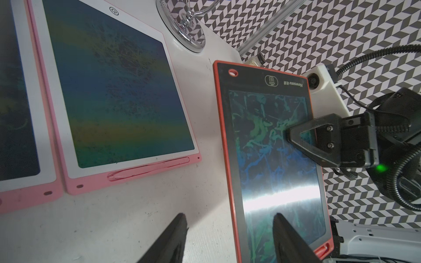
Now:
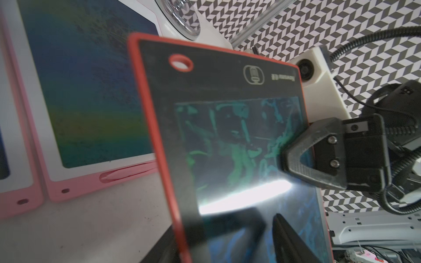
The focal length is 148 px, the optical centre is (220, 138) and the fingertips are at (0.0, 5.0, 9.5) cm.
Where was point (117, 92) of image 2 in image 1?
[125, 104]
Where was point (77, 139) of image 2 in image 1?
[90, 145]
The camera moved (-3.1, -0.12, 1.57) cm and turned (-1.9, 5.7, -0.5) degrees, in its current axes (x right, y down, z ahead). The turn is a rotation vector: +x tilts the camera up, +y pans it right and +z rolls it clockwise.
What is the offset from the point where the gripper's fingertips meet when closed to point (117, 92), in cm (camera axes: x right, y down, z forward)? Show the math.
Match in image 1: (125, 104)
Lens distortion: small
Corrected for the turn = (125, 104) rotated by (1.9, -5.7, 0.5) degrees = (102, 95)
Parallax in x = 102 - 117 = -15 px
Pixels from centre = 102 - 220 = -118 px
Depth = (focal length * move right - pixels from centre * move ahead) / parallax = (148 * (-3.1) - (-118) * 1.57) / (-15) = (-458.8 - (-185.26)) / (-15) = -273.54 / (-15) = 18.2 cm
Right of the camera ~ -12.8 cm
Down from the camera ~ -5.4 cm
From the fingertips = (right, down, depth) - fingertips = (-12.8, -5.4, 18.2) - (0.0, 5.0, 9.5) = (-12.8, -10.4, 8.7) cm
Between the fingers? no
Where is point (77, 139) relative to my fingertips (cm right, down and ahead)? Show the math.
Match in image 1: (90, 145)
Lens distortion: small
Corrected for the turn = (90, 145) rotated by (1.9, -5.7, 0.5) degrees = (61, 139)
Parallax in x = 61 - 77 = -16 px
Pixels from centre = 61 - 220 = -159 px
Depth = (focal length * move right - pixels from centre * move ahead) / parallax = (148 * (-3.1) - (-159) * 1.57) / (-16) = (-458.8 - (-249.63)) / (-16) = -209.17 / (-16) = 13.1 cm
Right of the camera = (x - centre x) * depth / focal length = (77 - 220) * 13.1 / 148 = -12.7 cm
Down from the camera = (y - centre y) * depth / focal length = (139 - 138) * 13.1 / 148 = 0.1 cm
From the fingertips = (right, down, depth) - fingertips = (-12.7, 0.1, 13.1) - (0.0, 5.0, 9.5) = (-12.7, -4.9, 3.6) cm
Between the fingers? no
